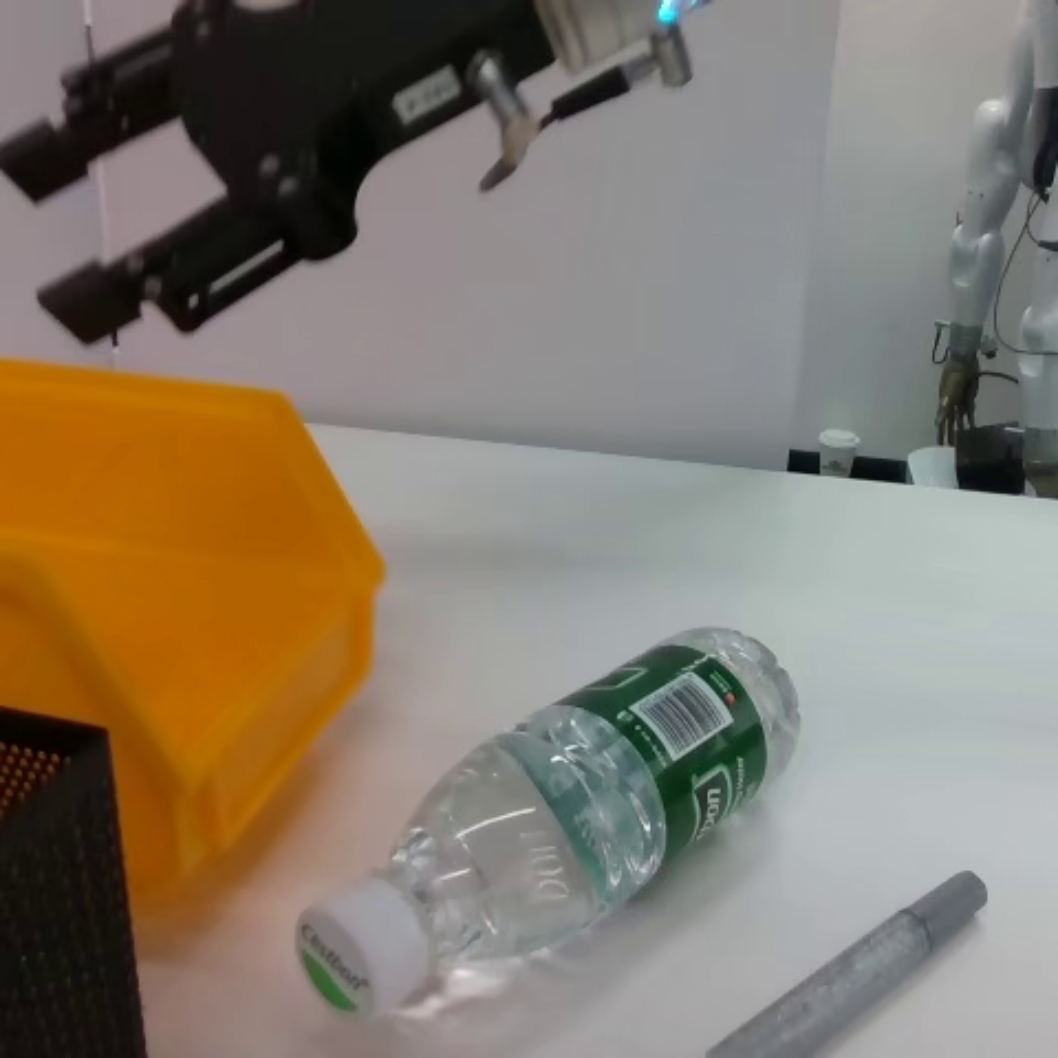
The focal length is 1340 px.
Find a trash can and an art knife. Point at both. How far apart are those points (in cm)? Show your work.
Trash can: at (179, 640), depth ≈ 47.5 cm
Art knife: at (860, 970), depth ≈ 36.7 cm
Gap in the image plane ≈ 24.0 cm
Depth gap = 47.5 - 36.7 = 10.8 cm
Straight-line distance = √(gap in the image plane² + depth gap²) = √(24.0² + 10.8²) = 26.3 cm
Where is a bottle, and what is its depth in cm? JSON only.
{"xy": [576, 805], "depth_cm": 36.2}
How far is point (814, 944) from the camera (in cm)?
39.6
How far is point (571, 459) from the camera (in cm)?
76.4
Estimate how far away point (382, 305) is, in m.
0.774
